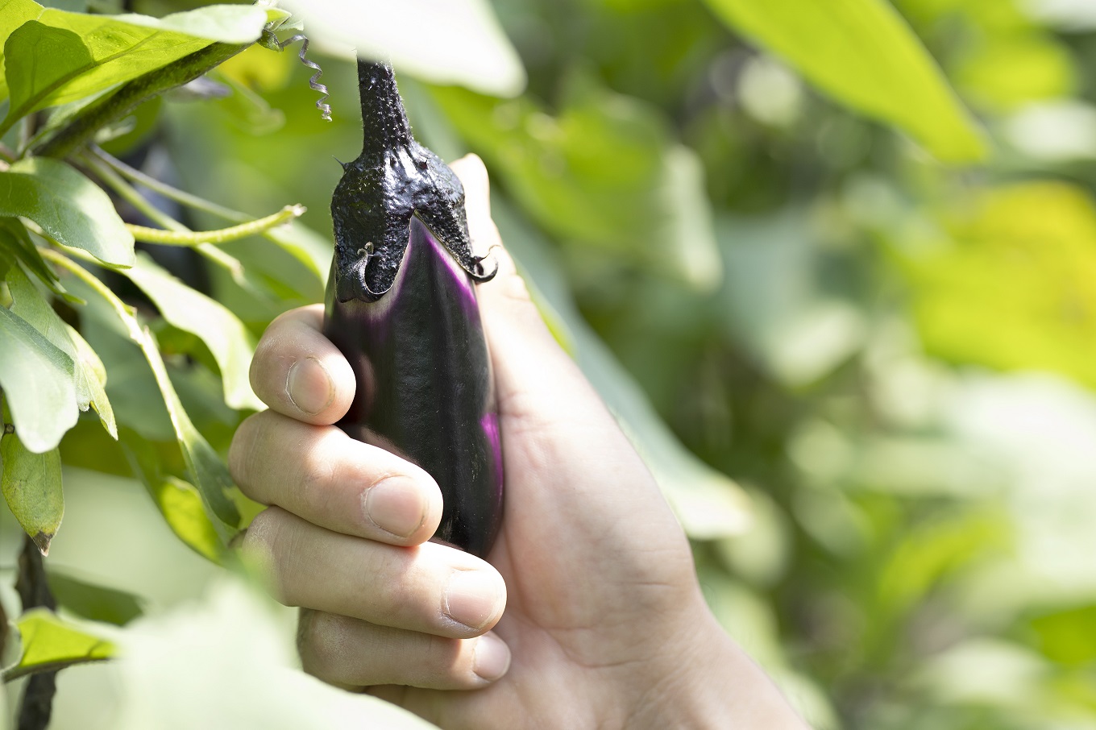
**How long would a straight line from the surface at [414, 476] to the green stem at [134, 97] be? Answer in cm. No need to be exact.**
Straight line: 9 centimetres.

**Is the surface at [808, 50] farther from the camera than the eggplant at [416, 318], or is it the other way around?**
The farther one is the surface at [808, 50].

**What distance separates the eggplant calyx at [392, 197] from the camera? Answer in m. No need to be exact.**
Somewhere near 0.30 metres.

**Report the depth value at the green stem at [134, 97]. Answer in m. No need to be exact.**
It's roughly 0.31 metres from the lens.

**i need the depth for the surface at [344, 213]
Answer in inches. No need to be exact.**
12 inches, roughly.

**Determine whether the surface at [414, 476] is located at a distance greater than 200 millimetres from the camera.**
Yep.

